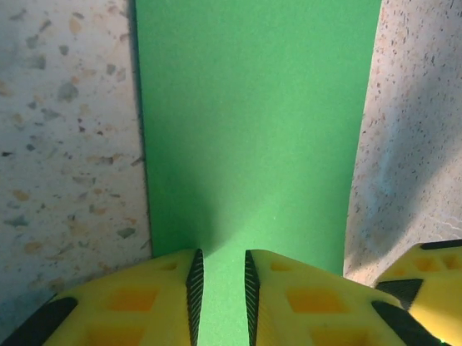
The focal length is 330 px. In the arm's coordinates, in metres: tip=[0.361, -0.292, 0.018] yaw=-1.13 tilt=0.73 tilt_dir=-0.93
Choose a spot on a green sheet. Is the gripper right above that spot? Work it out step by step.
Green sheet: pixel (256, 34)
Where the gripper would land: (210, 254)
Offset right in the picture ≈ 0.015 m
Offset up in the picture ≈ 0.063 m
Picture right, in the arm's axes = (cos(yaw), sin(yaw)) = (cos(-1.13), sin(-1.13)) = (0.427, -0.904)
Picture up, in the arm's axes = (-sin(yaw), cos(yaw)) = (0.904, 0.427)
Move = offset right × picture right + offset up × picture up = 0.015 × (0.427, -0.904) + 0.063 × (0.904, 0.427) = (0.063, 0.013) m
Goal = tip + move = (0.361, -0.292) + (0.063, 0.013) = (0.424, -0.279) m
Length of the move = √(0.063² + 0.013²) = 0.064 m
Lined up (within 0.02 m)? 0.064 ≥ 0.02, so no
